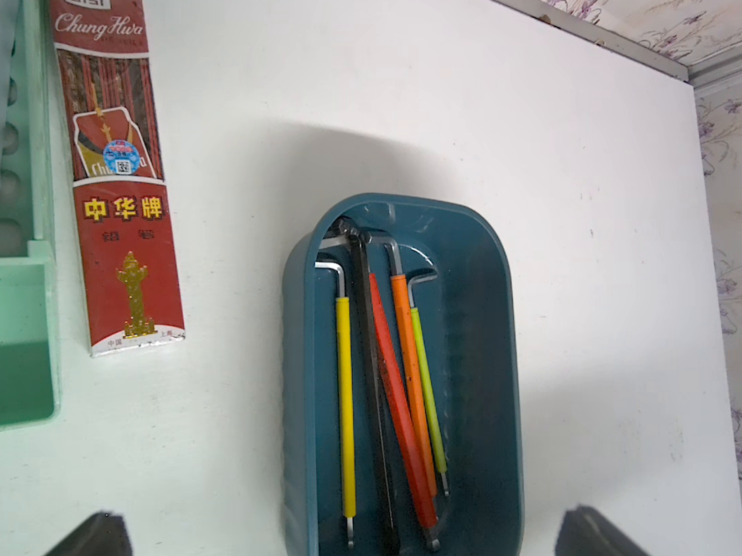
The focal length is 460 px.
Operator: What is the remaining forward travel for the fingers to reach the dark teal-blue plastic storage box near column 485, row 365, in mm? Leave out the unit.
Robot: 214
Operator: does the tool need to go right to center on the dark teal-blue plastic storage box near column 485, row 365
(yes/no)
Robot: yes
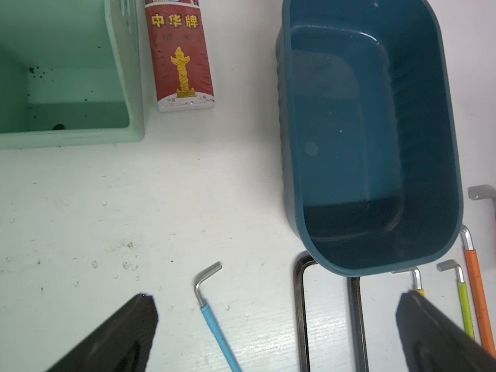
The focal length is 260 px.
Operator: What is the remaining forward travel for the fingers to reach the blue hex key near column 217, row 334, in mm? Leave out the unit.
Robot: 71
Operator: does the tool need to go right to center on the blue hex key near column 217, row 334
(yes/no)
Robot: no
